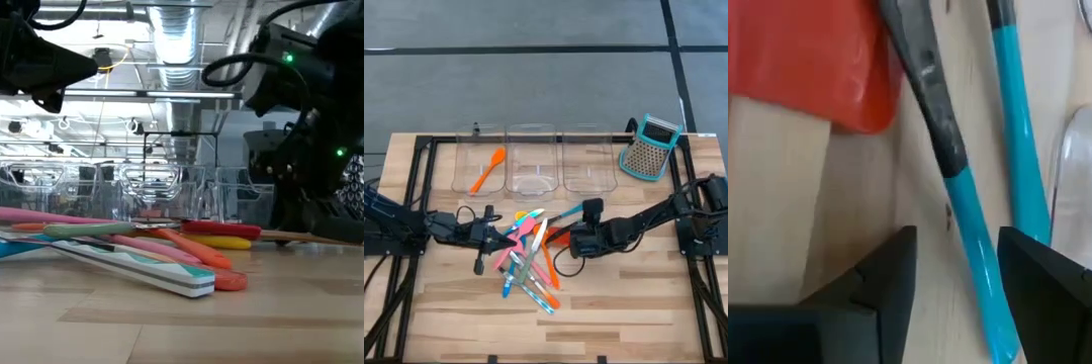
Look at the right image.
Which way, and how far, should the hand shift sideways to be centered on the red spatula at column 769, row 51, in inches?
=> 1.6 in left
